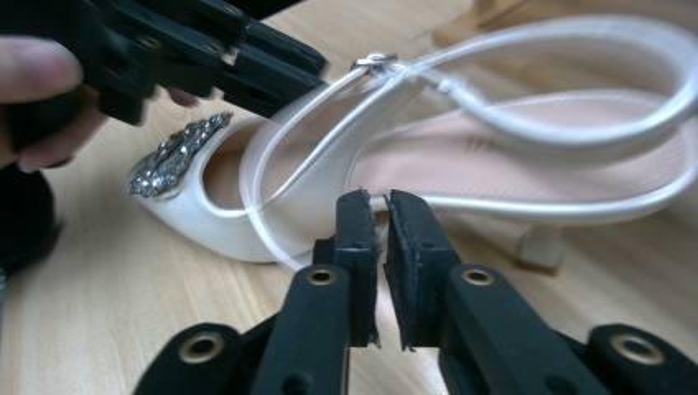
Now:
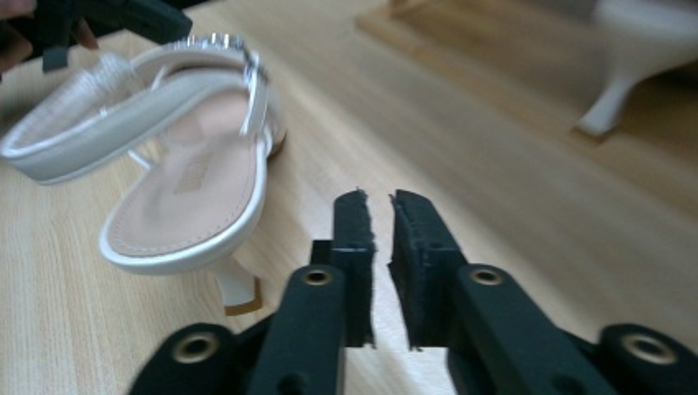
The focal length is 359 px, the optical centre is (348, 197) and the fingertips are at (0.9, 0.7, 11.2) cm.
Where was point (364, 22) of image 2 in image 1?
[443, 35]
